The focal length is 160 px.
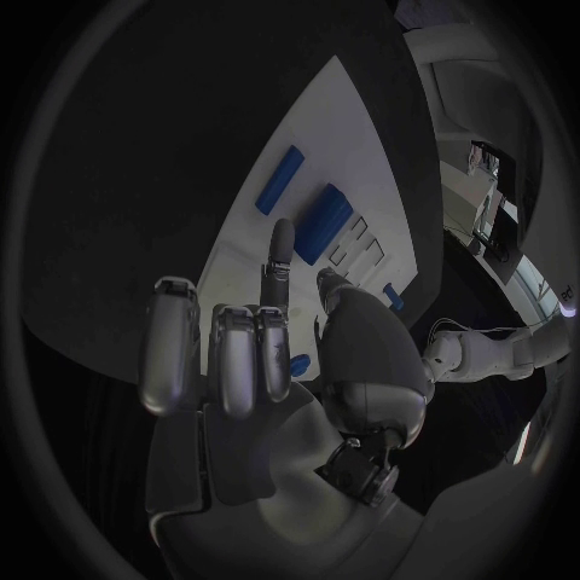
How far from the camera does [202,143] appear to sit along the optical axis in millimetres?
96

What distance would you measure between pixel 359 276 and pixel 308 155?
5.66 inches

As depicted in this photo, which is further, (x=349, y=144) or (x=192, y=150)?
(x=349, y=144)

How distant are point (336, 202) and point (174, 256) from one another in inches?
6.23

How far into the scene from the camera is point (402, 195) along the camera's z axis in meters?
0.182

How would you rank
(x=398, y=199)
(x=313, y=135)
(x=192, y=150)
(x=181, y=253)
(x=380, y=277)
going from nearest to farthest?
(x=192, y=150) → (x=313, y=135) → (x=181, y=253) → (x=398, y=199) → (x=380, y=277)

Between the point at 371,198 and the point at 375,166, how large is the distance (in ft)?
0.107

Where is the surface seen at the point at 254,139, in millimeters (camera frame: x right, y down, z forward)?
(-25, -96, 107)

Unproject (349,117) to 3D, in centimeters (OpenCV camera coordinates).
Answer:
(6.0, -12.9, 11.3)

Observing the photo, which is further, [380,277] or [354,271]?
[380,277]

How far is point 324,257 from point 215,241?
126 mm

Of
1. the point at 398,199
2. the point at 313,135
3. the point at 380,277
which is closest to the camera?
the point at 313,135

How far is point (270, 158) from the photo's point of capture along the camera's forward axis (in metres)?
0.118

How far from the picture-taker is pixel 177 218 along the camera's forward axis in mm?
120

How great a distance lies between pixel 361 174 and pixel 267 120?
0.109m

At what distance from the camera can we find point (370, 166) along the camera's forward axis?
14.6 centimetres

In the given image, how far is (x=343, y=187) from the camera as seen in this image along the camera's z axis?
0.153 meters

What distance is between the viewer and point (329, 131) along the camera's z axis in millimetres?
117

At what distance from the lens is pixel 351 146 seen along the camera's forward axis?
0.130 metres

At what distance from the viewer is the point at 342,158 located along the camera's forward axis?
0.135 meters

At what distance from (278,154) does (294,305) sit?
0.471ft

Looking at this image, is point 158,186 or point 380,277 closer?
point 158,186

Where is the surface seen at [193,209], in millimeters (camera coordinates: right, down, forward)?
(-80, -56, 122)
